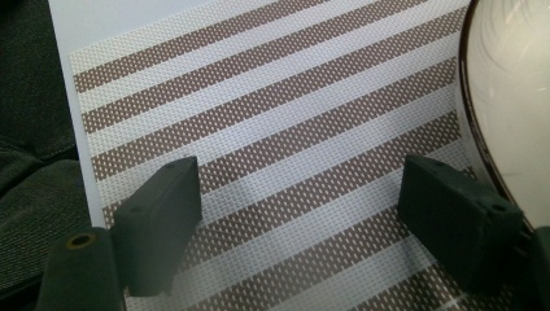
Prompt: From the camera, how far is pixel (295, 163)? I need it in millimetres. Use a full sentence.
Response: From where the picture was taken, pixel (295, 163) is about 112 millimetres away.

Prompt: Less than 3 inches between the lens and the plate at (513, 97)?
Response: No.

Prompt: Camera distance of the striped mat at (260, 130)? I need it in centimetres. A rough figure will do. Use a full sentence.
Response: The striped mat at (260, 130) appears at a camera distance of 12 centimetres.

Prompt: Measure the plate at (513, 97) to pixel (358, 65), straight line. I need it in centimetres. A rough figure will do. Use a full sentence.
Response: The vector from the plate at (513, 97) to pixel (358, 65) has a length of 6 centimetres.

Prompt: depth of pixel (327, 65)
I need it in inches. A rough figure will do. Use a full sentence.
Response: The range from the camera to pixel (327, 65) is 5 inches.

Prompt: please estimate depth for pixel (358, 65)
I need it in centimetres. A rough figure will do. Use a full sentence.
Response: The depth of pixel (358, 65) is 13 centimetres.

